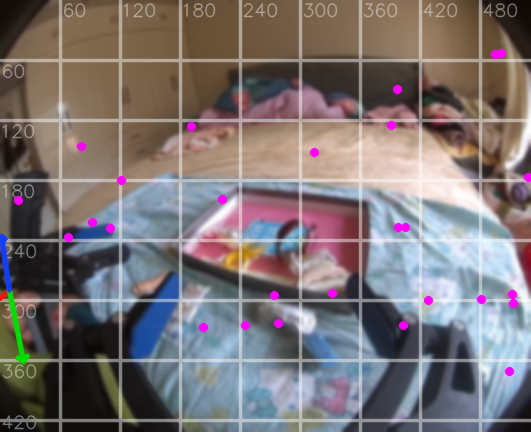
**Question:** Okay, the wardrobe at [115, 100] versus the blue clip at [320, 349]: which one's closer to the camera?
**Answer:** the blue clip

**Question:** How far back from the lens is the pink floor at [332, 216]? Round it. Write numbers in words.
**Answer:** forty centimetres

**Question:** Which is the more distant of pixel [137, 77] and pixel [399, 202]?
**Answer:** pixel [137, 77]

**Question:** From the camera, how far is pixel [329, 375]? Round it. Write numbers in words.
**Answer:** seventeen centimetres

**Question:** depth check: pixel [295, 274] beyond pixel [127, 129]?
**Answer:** no

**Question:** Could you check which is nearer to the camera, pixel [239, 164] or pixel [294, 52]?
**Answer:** pixel [239, 164]

